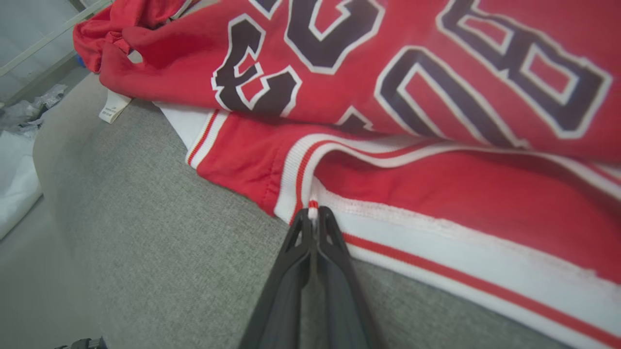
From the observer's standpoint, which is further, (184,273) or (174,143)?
(174,143)

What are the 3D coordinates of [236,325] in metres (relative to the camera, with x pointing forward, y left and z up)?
(0.095, 0.030, -0.052)

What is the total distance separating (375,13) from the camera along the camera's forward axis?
3.64 inches

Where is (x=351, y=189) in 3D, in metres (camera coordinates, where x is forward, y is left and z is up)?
(0.099, -0.017, 0.002)

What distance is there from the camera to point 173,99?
156 millimetres

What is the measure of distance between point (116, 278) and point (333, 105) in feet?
0.49

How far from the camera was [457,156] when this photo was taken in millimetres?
87

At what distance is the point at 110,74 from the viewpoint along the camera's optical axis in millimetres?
200

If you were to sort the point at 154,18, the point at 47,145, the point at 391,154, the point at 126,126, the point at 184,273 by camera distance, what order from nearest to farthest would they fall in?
the point at 391,154, the point at 184,273, the point at 126,126, the point at 47,145, the point at 154,18

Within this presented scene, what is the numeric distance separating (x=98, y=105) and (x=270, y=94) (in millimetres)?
273

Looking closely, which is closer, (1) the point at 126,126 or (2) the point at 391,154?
(2) the point at 391,154

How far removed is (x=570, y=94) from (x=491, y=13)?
0.132ft

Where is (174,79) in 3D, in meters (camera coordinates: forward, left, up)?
(0.162, 0.093, 0.079)

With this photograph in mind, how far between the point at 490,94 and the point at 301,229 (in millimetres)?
77

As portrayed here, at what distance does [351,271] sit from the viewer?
6.9cm

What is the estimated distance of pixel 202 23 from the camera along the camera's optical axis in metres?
0.14

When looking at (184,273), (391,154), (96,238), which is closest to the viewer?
(391,154)

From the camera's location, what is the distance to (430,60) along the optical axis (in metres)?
0.08

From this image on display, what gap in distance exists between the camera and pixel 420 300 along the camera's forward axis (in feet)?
0.25

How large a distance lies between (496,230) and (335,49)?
3.48 inches

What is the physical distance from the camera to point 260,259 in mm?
104

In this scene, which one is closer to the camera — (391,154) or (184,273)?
(391,154)

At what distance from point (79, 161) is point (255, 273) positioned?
22.8 centimetres
